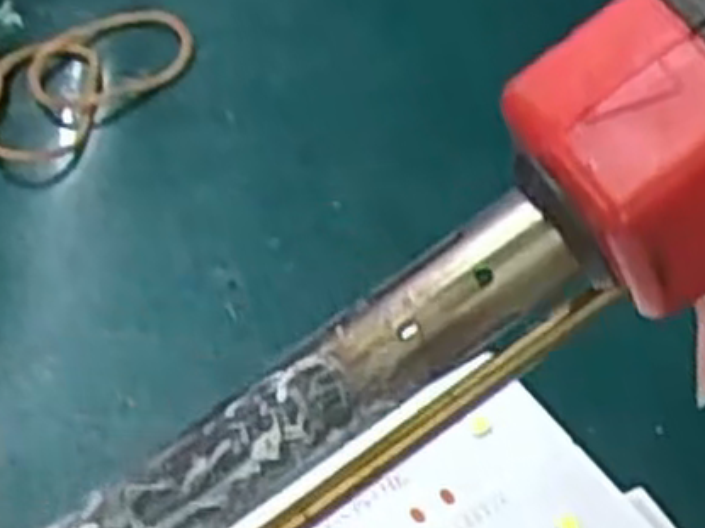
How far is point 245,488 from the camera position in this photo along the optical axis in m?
0.151

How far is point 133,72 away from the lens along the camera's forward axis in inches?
11.17

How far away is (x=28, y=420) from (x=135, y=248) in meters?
0.042

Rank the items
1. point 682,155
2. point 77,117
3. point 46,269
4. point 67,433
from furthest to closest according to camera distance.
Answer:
point 77,117, point 46,269, point 67,433, point 682,155

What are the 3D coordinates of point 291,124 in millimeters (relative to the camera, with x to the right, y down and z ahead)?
(-13, -29, 279)

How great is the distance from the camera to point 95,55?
285 mm

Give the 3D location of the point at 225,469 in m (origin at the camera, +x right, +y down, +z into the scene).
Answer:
(-0.015, 0.024, 0.150)

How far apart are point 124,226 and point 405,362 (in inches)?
4.62

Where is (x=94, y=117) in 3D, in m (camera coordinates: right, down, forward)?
(-0.053, -0.030, 0.275)

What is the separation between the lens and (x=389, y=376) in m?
0.150

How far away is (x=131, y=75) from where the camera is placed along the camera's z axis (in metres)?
0.283

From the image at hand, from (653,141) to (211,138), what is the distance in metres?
0.149

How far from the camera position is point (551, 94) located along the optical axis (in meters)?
0.147

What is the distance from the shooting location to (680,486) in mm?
220

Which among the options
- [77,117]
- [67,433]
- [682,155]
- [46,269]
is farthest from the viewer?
[77,117]

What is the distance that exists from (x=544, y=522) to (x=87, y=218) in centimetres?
10.7

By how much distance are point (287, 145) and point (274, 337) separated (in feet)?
0.166

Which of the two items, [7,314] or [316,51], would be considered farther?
[316,51]

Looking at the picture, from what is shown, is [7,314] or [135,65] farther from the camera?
[135,65]

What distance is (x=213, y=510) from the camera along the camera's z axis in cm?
15.1

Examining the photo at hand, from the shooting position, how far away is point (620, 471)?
220mm

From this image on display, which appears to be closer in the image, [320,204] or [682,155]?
[682,155]
